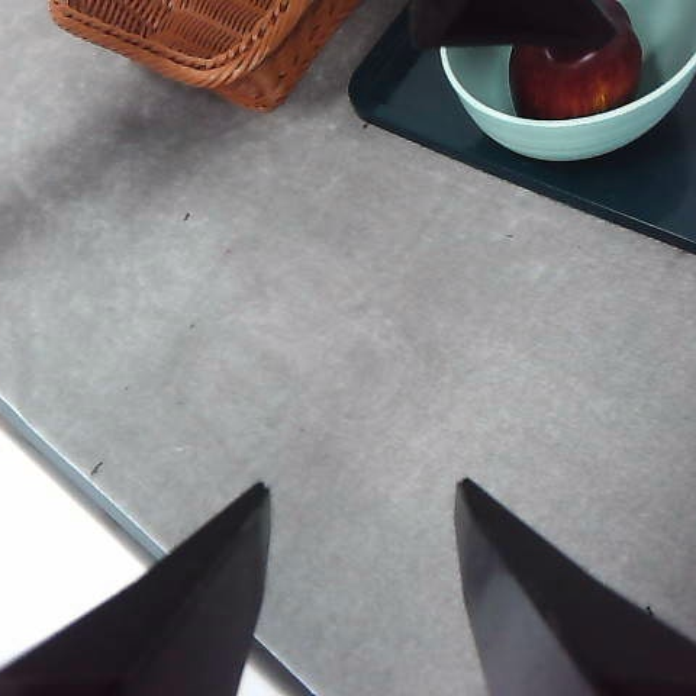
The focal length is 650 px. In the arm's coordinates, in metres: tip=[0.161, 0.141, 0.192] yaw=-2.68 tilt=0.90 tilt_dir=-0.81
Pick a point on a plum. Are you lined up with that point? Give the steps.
Plum: at (577, 74)
Spot straight below the gripper: (501, 601)
Gap right in the picture ≈ 0.061 m
Gap up in the picture ≈ 0.212 m
Picture right, in the arm's axes = (cos(yaw), sin(yaw)) = (cos(-2.68), sin(-2.68)) = (-0.895, -0.445)
Picture up, in the arm's axes = (-sin(yaw), cos(yaw)) = (0.445, -0.895)
Move = gap right × picture right + gap up × picture up = 0.061 × (-0.895, -0.445) + 0.212 × (0.445, -0.895) = (0.040, -0.217) m
Goal = tip + move = (0.161, 0.141) + (0.040, -0.217) = (0.201, -0.076) m
Distance to move = √(0.040² + (-0.217)²) = 0.221 m
Lined up (within 0.02 m)? 0.221 ≥ 0.02, so no
